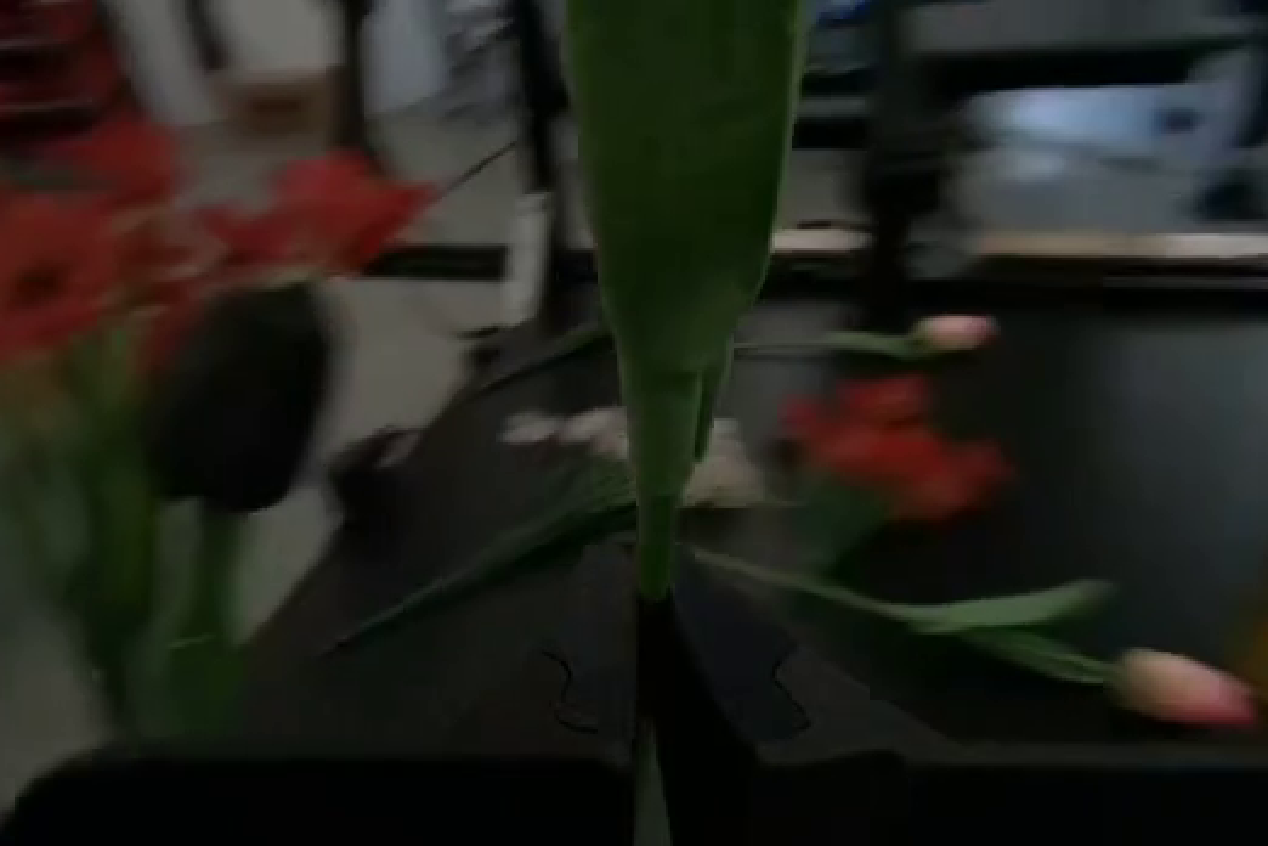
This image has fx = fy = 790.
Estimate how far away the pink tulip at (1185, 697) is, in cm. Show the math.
Actual size ≈ 3.2 cm
Opposite edges: (1181, 723), (1192, 659)
Size in pixels = √((1192 − 1181)² + (723 − 659)²) = 65 px
Depth = focal length × actual size / size in pixels = 790 × 3.2 / 65 = 38.9 cm
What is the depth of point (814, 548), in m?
0.51
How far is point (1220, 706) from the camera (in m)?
0.37
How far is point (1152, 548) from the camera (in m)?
0.49
